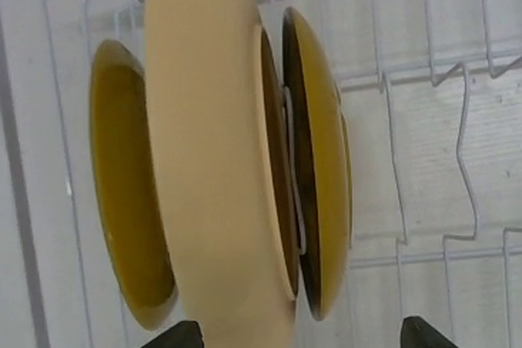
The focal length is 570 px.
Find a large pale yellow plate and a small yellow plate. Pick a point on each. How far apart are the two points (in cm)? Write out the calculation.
Large pale yellow plate: at (211, 134), depth: about 17.3 cm
Small yellow plate: at (123, 167), depth: about 23.9 cm
Offset in the image plane: about 5.1 cm
Depth offset = 23.9 - 17.3 = 6.6 cm
Straight-line distance = sqrt(offset in the image plane^2 + depth offset^2) = sqrt(5.1^2 + 6.6^2) = 8.3 cm
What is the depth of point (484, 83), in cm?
33.2
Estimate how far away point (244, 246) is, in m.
0.182
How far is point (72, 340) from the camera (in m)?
0.408
